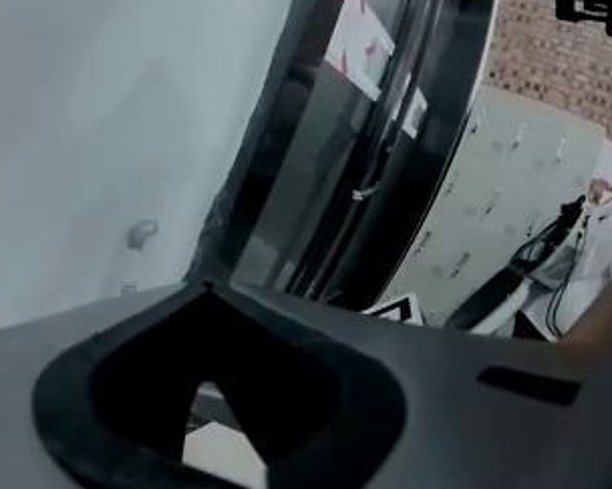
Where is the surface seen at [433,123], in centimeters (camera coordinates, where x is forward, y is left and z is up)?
(180.3, -81.1, 67.9)

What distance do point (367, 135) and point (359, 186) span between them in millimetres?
194

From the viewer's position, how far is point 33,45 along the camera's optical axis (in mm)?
137

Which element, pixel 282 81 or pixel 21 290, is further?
pixel 282 81

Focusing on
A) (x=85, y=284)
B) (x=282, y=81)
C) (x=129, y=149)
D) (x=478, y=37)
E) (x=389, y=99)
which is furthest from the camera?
(x=478, y=37)

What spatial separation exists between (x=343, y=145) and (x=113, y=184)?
92.9 centimetres

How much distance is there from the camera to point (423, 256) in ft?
7.002

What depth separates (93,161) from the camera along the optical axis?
0.244 meters

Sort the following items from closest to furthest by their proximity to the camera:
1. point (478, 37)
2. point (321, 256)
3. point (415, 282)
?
point (321, 256), point (478, 37), point (415, 282)

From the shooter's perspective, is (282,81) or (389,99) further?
(389,99)

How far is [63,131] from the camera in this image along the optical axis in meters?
0.201

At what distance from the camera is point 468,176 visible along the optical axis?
1.923 metres

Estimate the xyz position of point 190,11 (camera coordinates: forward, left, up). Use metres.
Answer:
(0.234, 0.107, 0.237)

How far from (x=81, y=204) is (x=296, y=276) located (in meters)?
1.150

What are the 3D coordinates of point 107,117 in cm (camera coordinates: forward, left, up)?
(23.0, 18.7, 11.5)

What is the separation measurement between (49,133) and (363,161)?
110.1 cm

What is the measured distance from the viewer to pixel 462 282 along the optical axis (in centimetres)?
208.8

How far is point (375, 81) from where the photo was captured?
3.443 ft

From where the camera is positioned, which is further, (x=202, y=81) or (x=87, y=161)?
(x=202, y=81)

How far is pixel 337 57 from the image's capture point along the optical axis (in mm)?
771

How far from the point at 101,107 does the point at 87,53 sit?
0.056 m

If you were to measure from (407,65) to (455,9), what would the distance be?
3.235 ft

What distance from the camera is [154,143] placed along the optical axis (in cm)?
29.3
